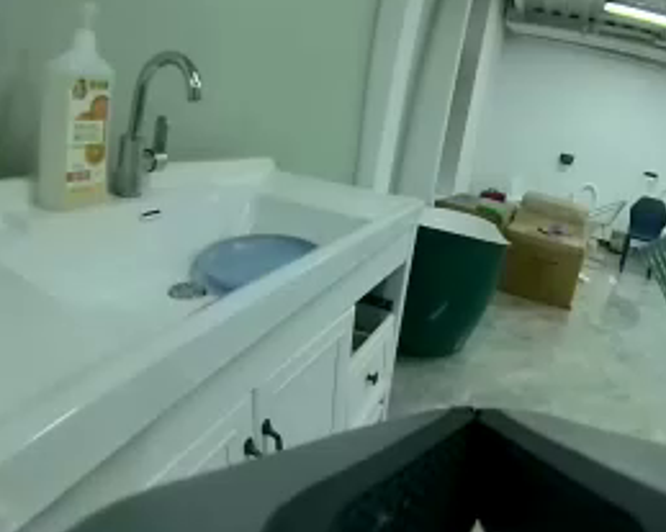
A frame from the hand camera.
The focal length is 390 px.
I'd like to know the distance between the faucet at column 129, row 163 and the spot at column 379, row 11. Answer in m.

approx. 1.42m

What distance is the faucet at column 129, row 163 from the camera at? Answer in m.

approx. 0.69m

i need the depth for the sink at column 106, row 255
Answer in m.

approx. 0.65m

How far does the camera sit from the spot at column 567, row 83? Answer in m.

approx. 3.05m

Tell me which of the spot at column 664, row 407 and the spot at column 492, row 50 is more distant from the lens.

the spot at column 492, row 50

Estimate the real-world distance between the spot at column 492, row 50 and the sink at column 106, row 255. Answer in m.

approx. 3.48m

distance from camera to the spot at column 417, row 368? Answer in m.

approx. 1.54m

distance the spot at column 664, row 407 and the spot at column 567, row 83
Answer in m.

approx. 3.20m

